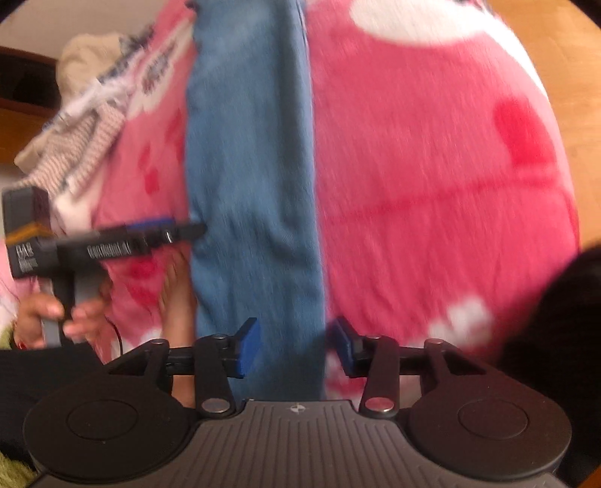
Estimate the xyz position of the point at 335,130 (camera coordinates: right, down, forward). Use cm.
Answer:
(2.4, -8.4, 17.1)

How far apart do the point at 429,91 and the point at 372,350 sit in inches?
6.04

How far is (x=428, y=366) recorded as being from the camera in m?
0.072

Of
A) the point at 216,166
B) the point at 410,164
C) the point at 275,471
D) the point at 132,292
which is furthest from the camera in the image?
the point at 132,292

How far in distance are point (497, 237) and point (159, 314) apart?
35.5cm

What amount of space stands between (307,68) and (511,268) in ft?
0.625

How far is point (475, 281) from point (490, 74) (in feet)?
0.428

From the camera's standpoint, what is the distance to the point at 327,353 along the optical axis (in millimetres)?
165

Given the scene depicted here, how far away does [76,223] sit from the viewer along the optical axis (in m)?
0.424

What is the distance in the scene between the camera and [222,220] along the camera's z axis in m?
0.220

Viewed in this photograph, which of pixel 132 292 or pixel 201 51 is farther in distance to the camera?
pixel 132 292

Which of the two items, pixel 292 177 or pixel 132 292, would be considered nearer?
pixel 292 177

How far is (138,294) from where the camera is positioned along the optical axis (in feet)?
1.131

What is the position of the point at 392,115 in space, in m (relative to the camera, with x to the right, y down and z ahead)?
(0.058, -0.088, 0.152)

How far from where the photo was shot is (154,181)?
1.084ft

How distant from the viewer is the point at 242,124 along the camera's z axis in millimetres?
218

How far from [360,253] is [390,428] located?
120 mm

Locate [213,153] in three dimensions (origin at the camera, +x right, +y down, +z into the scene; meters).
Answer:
(-0.078, -0.096, 0.238)

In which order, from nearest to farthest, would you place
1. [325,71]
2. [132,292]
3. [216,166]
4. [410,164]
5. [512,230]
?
[512,230] → [410,164] → [325,71] → [216,166] → [132,292]

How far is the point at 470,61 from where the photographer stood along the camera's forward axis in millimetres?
121

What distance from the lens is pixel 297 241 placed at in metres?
0.176

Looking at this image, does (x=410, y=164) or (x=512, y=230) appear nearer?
(x=512, y=230)

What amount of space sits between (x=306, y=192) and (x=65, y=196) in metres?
0.530
